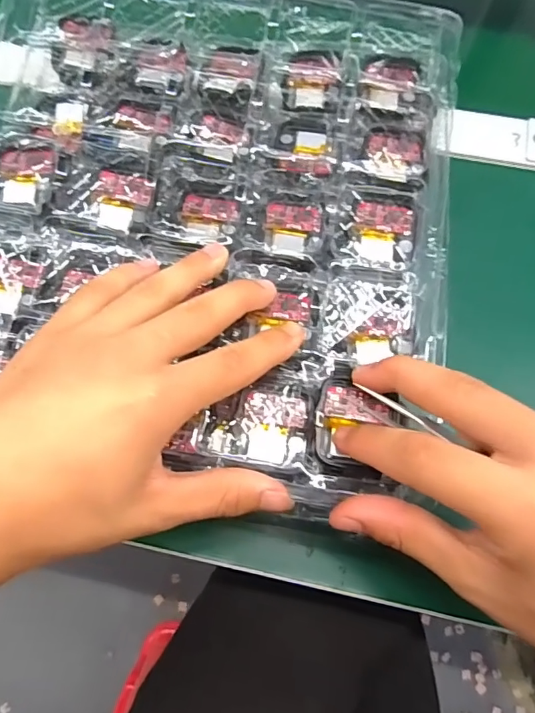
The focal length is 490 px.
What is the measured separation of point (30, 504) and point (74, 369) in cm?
5.2

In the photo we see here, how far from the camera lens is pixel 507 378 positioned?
341 mm

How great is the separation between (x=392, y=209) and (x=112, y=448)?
0.193 metres

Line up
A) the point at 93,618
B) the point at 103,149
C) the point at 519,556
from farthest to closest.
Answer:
the point at 93,618, the point at 103,149, the point at 519,556

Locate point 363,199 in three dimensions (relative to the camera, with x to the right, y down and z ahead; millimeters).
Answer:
(51, -84, 271)

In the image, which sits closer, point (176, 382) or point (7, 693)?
point (176, 382)

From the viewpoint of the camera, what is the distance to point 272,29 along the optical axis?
29.5 centimetres

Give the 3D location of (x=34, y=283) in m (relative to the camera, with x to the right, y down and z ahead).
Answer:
(-0.122, -0.037, 0.247)

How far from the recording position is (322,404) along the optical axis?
0.229 m

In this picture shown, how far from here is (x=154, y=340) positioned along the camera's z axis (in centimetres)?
20.1

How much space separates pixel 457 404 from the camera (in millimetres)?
189

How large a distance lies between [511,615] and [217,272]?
7.43 inches

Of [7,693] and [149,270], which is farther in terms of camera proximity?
[7,693]

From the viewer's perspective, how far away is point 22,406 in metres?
0.179

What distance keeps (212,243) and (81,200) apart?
0.080 meters

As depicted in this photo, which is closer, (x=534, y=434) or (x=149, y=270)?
(x=534, y=434)

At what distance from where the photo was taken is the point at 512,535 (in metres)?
0.159

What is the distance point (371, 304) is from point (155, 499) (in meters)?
0.141

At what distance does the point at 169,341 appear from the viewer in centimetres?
20.4

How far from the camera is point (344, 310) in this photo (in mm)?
250

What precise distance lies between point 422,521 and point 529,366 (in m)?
0.189

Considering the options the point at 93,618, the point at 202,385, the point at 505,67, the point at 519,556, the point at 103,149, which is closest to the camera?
the point at 519,556

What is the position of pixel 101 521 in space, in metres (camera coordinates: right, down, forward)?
(-0.064, 0.063, 0.180)
